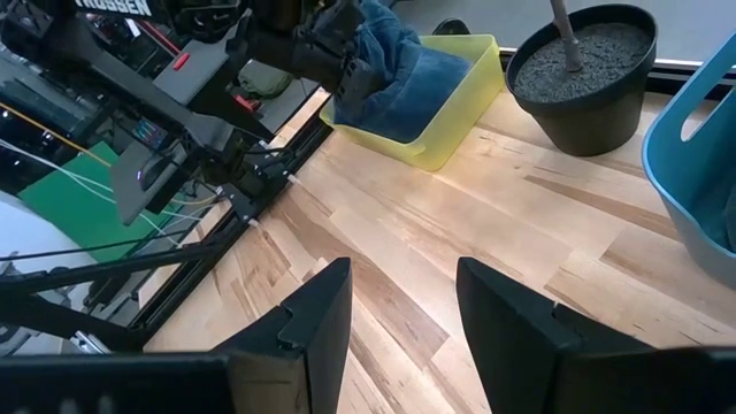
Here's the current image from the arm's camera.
Could the gripper sweep through the whole right half of the photo and hit the potted plant?
Answer: yes
To put the potted plant at the image centre by turning the camera, should the camera turn right or left?
Answer: right
